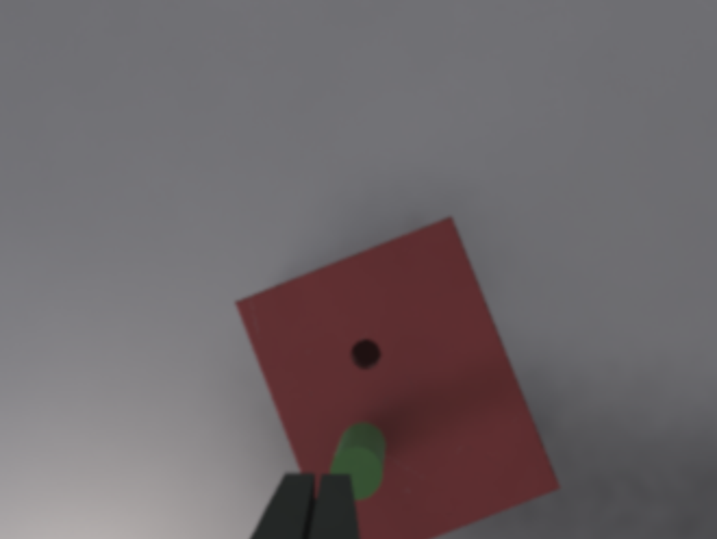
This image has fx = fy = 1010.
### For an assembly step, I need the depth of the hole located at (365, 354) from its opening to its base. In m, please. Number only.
0.010

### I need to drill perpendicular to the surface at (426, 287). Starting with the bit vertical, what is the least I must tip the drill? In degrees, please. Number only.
0

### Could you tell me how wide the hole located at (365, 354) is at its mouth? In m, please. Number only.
0.006

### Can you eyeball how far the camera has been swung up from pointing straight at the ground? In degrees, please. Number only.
3

